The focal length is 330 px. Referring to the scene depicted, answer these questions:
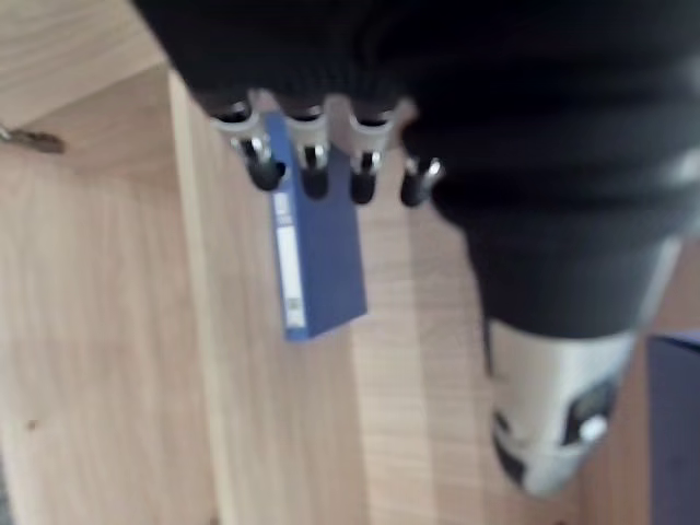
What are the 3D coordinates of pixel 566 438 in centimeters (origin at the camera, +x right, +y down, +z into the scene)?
(4.4, 3.5, 6.9)

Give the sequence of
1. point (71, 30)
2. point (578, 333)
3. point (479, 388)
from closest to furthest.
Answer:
point (578, 333) < point (71, 30) < point (479, 388)

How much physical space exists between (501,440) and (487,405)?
0.516 m

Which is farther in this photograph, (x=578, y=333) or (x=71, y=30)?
(x=71, y=30)

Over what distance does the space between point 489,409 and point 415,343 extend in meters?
0.154

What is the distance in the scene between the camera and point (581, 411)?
0.065 m

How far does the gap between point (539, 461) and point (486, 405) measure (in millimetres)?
519

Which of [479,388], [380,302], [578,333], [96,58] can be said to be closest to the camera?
[578,333]

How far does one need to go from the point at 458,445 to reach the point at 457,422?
0.038m

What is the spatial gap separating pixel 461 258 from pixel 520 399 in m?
0.499

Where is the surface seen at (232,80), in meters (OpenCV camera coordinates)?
(-0.026, -0.039, 0.069)

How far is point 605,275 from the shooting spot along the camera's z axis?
0.162ft

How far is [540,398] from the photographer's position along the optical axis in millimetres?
66

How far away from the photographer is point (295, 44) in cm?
5.5

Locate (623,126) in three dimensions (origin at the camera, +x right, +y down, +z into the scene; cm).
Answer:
(3.2, -1.7, 4.0)

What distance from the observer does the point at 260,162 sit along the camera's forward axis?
15.0cm

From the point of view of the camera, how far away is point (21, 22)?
0.809ft

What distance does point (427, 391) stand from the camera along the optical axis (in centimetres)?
57.3

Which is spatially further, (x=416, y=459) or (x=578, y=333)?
(x=416, y=459)

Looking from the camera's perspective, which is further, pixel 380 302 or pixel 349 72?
pixel 380 302

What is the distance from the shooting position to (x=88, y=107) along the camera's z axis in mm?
348

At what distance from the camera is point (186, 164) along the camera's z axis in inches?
12.51

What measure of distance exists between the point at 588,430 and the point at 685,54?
0.068 m
